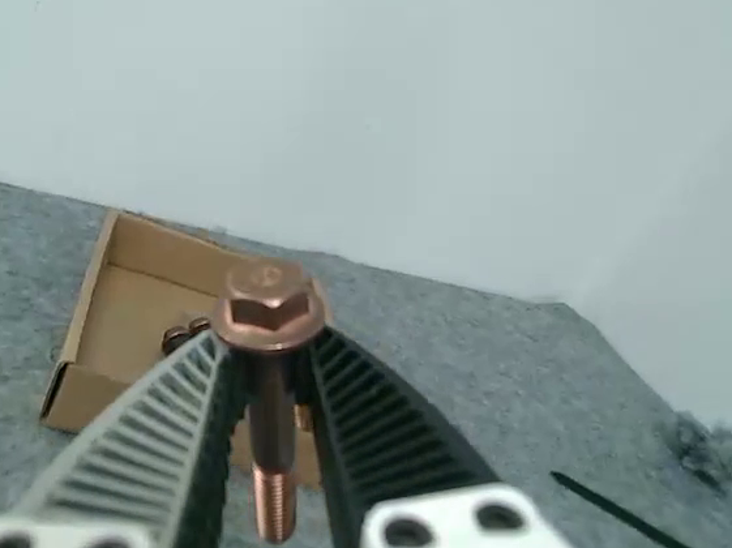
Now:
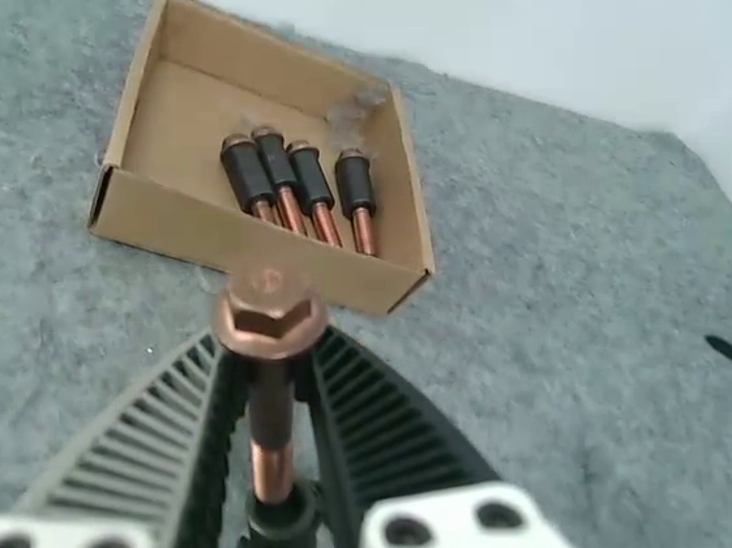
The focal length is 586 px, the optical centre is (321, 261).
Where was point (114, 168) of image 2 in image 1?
[69, 364]
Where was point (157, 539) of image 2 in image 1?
on the gripper
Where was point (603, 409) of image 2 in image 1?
out of view
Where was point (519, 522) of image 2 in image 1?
on the gripper
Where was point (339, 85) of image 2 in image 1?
hidden
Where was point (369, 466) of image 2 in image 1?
on the gripper
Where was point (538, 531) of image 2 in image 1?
on the gripper
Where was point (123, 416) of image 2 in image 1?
on the gripper
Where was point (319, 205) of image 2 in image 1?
hidden
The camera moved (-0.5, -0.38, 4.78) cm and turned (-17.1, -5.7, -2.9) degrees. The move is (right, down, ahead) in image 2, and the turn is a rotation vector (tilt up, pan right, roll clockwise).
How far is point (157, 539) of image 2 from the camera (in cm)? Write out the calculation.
Match in image 1: it moves with the camera, so can't triangulate
Depth by eye ≈ 7.3 cm
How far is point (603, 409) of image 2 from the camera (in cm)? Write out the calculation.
Match in image 1: out of view, so can't triangulate
Depth by eye ≈ 36.3 cm
